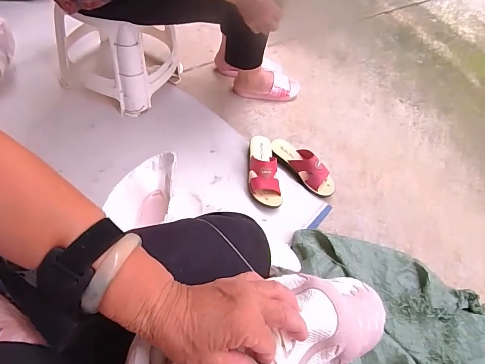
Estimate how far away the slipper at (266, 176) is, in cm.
95.1
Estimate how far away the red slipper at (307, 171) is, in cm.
100.1
